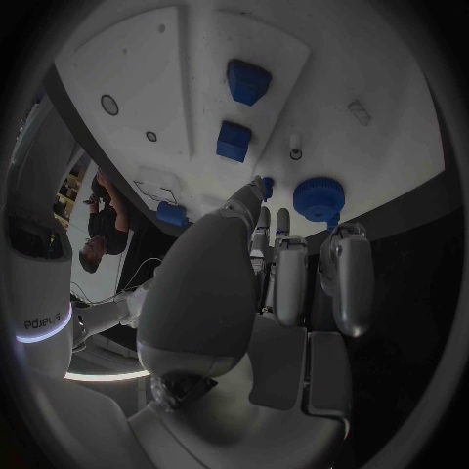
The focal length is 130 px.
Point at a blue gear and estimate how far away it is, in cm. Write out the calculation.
Location: (315, 198)
Opposite edges: (309, 220), (329, 178)
Span in pixels = sqrt((329 - 309)^2 + (220 - 178)^2) = 47 px
True span: about 4.5 cm
Distance from the camera = focal length * true span / span in pixels = 130 * 4.5 / 47 = 12.4 cm
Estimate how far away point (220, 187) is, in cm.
17.4
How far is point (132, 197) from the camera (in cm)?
30.3
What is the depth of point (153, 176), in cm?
16.1
